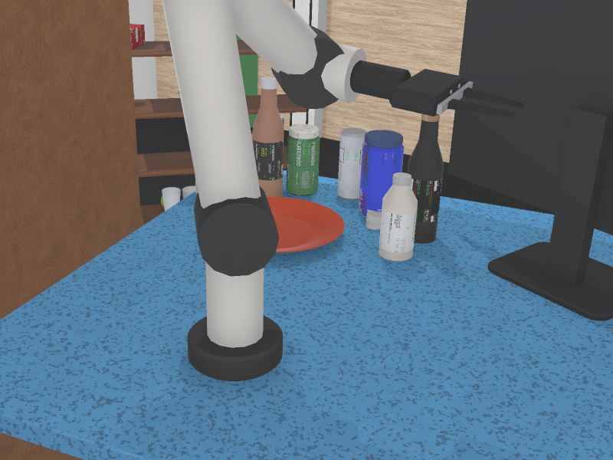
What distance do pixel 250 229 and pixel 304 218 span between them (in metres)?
0.540

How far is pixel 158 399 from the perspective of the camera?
0.936 m

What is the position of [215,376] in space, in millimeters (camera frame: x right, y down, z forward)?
(-112, 180, 971)

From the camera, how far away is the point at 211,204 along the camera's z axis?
908mm

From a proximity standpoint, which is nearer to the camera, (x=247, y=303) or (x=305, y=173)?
(x=247, y=303)

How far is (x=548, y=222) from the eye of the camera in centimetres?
147.4

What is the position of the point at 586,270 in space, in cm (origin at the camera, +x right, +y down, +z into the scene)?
(45.2, 6.5, 127.1)

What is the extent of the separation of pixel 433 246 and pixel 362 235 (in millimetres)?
126

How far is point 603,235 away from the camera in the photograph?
142.6 cm

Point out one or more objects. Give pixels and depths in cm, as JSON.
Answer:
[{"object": "bottle", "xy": [269, 140], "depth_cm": 148.7}, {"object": "cylinder", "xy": [373, 220], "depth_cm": 141.0}]

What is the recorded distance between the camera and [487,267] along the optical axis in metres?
1.287

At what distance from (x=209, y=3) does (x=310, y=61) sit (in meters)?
0.222

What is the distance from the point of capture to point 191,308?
1.137m

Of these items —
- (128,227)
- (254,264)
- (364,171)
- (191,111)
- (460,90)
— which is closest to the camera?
(191,111)

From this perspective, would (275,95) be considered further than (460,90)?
Yes

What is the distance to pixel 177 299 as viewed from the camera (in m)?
1.160

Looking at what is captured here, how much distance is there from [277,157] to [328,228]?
206mm

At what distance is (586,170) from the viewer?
115.3 centimetres
